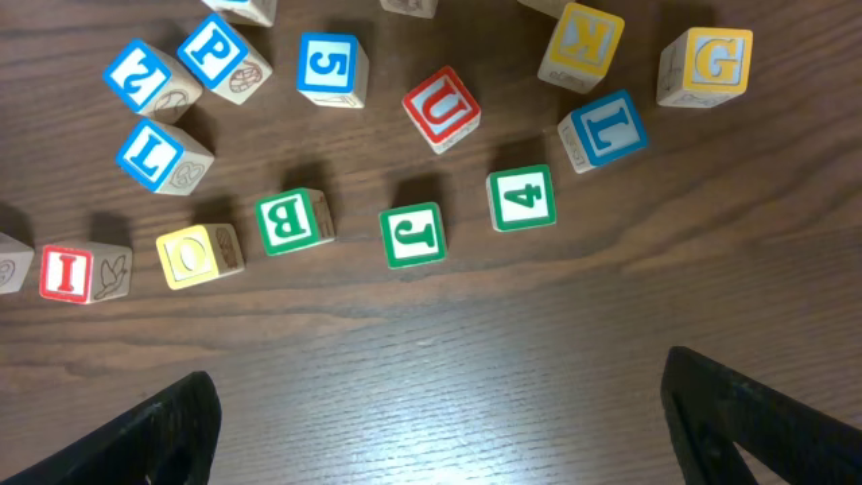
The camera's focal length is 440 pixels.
Question: Would the wooden cube at pixel <587, 33> survive a crop that discards everything to the left of the gripper?
Answer: Yes.

Question: Is the block at pixel <705, 66> closer to the image's right edge than to its left edge?
Answer: Yes.

